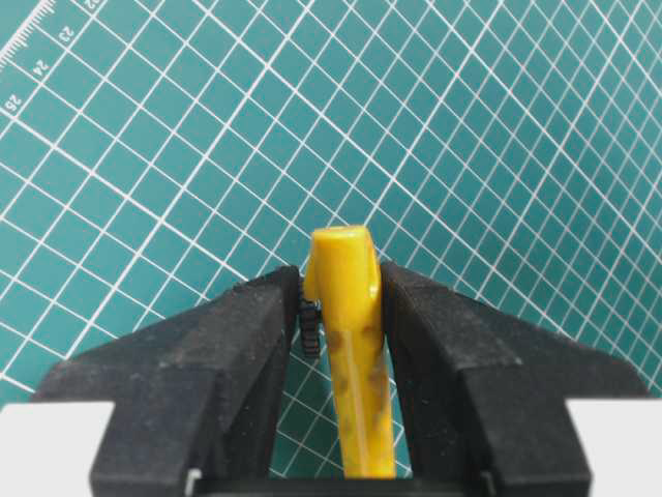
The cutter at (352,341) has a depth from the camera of 13.2 cm.
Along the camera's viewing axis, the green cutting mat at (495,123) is 19.7 cm out.
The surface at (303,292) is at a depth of 13.9 cm.
